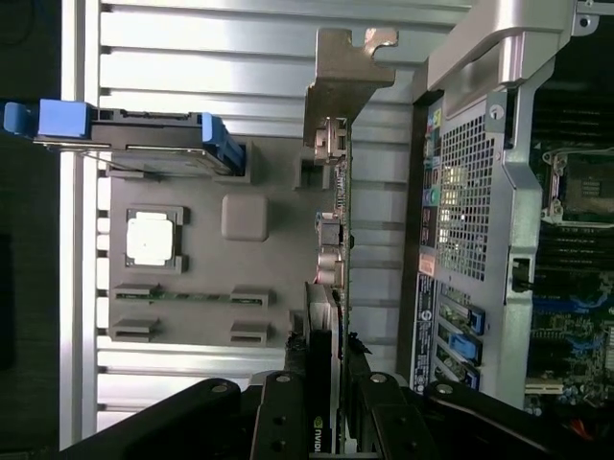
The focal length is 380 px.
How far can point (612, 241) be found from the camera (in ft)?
1.207

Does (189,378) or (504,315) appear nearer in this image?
(504,315)

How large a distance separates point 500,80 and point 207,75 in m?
0.266

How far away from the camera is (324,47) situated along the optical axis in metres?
0.110

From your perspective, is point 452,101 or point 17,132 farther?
point 452,101

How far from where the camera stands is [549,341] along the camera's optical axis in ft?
1.223

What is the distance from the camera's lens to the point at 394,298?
386 millimetres

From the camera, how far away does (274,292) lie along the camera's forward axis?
37.8cm

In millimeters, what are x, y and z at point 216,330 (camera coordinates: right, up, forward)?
(-90, -96, 376)

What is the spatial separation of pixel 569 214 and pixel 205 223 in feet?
1.166

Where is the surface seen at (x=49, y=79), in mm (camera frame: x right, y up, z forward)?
(-802, 486, 1166)

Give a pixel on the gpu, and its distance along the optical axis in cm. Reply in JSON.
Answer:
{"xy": [338, 240], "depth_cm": 15.0}

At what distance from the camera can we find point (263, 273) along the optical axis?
376 mm

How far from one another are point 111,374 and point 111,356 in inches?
0.76

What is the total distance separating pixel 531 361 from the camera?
373 millimetres

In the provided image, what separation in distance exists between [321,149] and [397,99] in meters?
0.257

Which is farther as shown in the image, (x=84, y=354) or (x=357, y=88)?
(x=84, y=354)

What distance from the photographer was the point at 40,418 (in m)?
1.212
